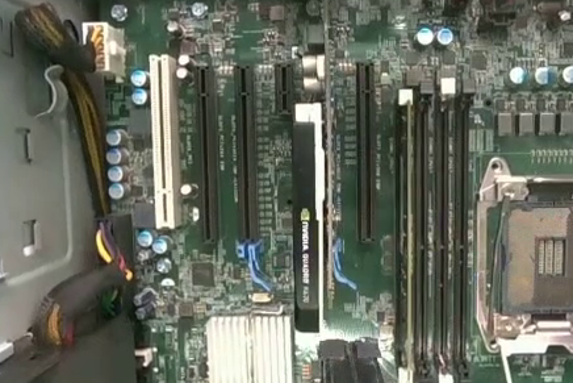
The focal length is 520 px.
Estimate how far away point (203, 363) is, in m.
0.28
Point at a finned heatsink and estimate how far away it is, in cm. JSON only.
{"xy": [249, 353], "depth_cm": 27.3}
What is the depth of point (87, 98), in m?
0.25
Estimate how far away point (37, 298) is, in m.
0.22
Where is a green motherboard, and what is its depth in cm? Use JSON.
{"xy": [218, 45], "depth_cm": 26.3}
